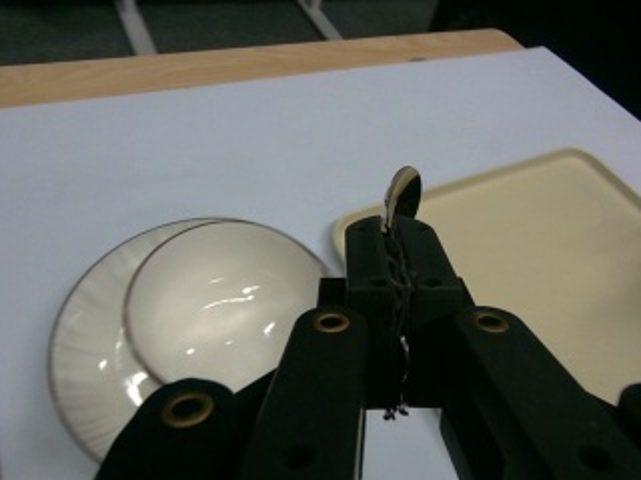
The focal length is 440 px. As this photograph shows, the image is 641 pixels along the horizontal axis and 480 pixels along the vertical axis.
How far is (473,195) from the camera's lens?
0.44 metres

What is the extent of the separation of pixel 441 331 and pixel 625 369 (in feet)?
1.20

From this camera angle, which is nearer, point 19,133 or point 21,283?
point 21,283

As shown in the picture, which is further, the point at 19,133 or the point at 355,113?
the point at 355,113

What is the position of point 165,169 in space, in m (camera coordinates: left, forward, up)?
(0.135, 0.389, 0.062)

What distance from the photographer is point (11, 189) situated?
349 millimetres

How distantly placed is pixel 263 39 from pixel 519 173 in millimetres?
1451

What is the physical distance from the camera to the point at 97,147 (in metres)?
0.39

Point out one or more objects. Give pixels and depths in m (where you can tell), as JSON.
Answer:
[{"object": "bowl", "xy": [221, 301], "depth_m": 0.274}, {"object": "spoon", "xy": [401, 191]}]

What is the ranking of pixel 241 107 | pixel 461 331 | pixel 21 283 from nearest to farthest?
pixel 461 331 → pixel 21 283 → pixel 241 107

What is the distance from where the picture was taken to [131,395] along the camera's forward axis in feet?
0.88

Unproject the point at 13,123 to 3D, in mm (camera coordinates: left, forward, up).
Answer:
(265, 389, 101)

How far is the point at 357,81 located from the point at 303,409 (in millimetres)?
532

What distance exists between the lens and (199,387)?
0.06 meters

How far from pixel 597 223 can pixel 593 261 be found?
0.203 ft

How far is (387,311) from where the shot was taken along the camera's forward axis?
0.268 feet

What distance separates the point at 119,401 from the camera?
26.2 cm

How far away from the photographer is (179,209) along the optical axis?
36.4 centimetres
